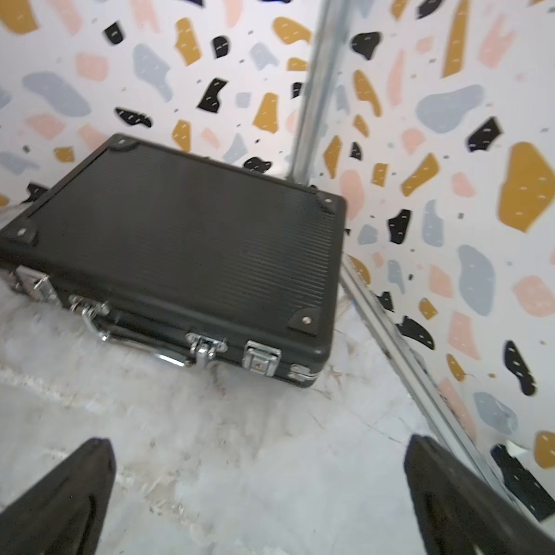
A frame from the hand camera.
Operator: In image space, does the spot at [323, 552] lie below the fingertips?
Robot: Yes.
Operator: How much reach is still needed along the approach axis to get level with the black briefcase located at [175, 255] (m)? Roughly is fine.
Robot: I'd say 0.19 m.
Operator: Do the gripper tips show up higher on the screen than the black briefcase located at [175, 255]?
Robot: No.
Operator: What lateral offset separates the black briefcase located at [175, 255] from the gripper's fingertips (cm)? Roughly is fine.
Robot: Around 8 cm left.
